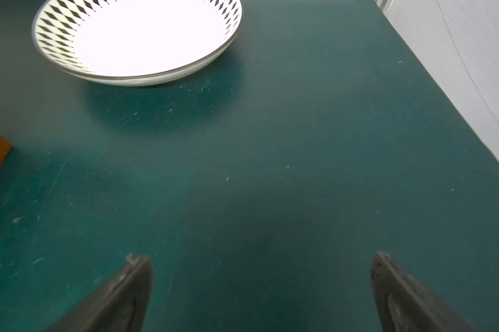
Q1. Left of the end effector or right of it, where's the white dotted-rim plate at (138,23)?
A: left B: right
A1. A

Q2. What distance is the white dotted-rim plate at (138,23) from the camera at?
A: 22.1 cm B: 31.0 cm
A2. B

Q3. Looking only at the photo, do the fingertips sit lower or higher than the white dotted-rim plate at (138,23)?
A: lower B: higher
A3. A

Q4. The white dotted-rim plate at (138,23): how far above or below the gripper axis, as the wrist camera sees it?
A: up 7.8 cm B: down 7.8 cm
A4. A

